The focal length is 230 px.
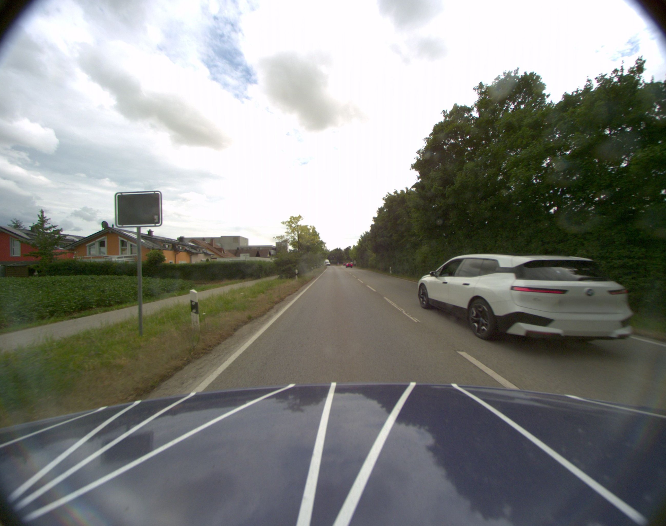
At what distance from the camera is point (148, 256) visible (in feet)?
80.6

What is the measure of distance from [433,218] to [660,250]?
823 cm

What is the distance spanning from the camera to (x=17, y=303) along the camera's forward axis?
8980mm

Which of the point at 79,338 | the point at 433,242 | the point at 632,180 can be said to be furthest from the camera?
the point at 433,242

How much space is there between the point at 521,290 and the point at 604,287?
40.1 inches

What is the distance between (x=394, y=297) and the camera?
10723 mm

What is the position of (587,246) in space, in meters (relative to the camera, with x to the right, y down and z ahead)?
(7.70, -0.50, 7.04)

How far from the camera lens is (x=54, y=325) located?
7572 mm

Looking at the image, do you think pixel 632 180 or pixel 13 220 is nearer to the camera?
pixel 632 180

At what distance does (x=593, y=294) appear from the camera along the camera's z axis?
2755mm

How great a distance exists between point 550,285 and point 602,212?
600cm

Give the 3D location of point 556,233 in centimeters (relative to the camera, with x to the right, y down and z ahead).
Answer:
(760, -99, 791)

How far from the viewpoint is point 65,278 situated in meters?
19.7

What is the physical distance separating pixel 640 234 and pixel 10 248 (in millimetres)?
51381

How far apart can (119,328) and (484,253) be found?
1437 cm

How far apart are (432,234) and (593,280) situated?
1409 centimetres

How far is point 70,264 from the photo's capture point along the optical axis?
23.6 metres

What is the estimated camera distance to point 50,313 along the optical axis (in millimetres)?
8210

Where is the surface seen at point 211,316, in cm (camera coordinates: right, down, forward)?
(-357, 159, 689)

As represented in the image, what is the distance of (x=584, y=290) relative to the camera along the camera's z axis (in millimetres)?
2818

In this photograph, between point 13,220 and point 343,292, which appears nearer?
point 343,292

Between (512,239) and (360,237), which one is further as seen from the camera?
(360,237)

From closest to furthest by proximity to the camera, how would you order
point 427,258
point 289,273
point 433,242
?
1. point 433,242
2. point 427,258
3. point 289,273
